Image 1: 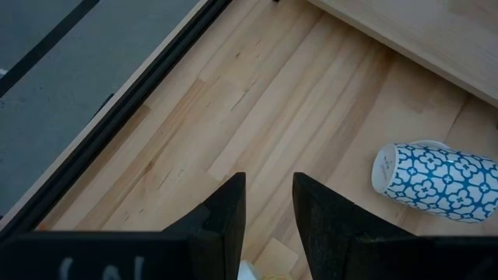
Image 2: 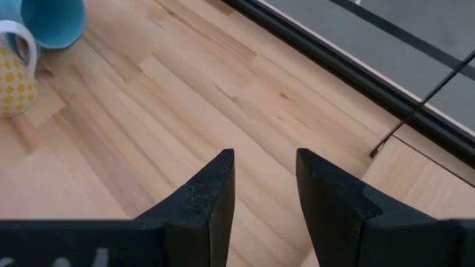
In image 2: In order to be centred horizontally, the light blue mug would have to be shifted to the right.
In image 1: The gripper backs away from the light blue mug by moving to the left.
